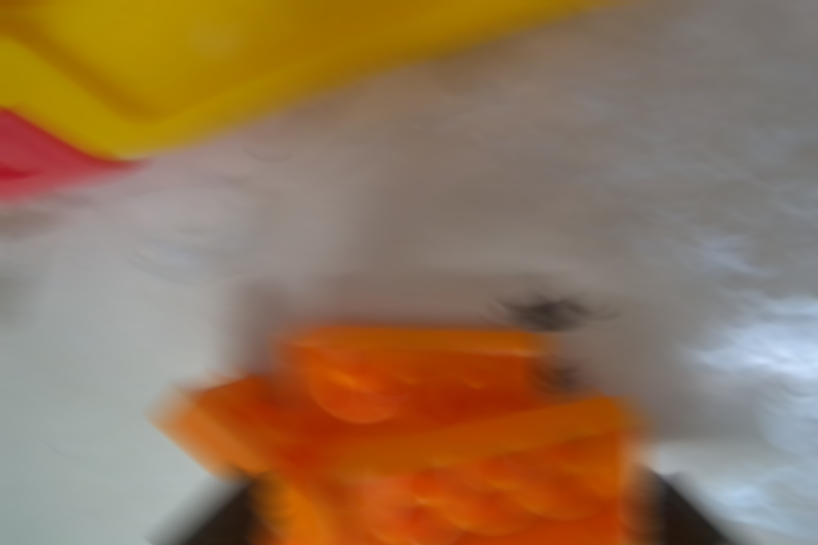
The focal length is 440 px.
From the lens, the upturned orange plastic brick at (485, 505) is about 9.4 centimeters away.
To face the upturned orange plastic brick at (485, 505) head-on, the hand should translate 0.8 centimeters right and 0.0 centimeters up.
